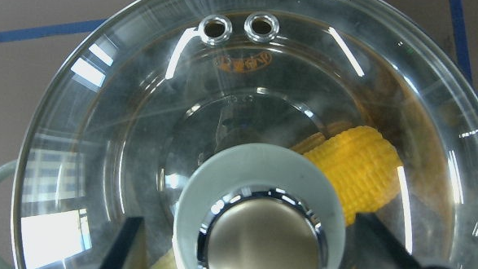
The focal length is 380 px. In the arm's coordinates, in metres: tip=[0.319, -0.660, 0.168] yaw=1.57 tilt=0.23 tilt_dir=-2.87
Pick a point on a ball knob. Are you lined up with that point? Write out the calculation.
Ball knob: pixel (263, 244)
Going straight down, the gripper lands at: (247, 225)
Gap right in the picture ≈ 0.005 m
Gap up in the picture ≈ 0.002 m
Picture right, in the arm's axes = (cos(yaw), sin(yaw)) = (cos(1.57), sin(1.57)) = (0.001, 1.000)
Picture up, in the arm's axes = (-sin(yaw), cos(yaw)) = (-1.000, 0.001)
Move = gap right × picture right + gap up × picture up = 0.005 × (0.001, 1.000) + 0.002 × (-1.000, 0.001) = (-0.002, 0.005) m
Goal = tip + move = (0.319, -0.660) + (-0.002, 0.005) = (0.317, -0.655) m
Length of the move = √((-0.002)² + 0.005²) = 0.005 m
Lined up (within 0.02 m)? 0.005 < 0.02, so yes
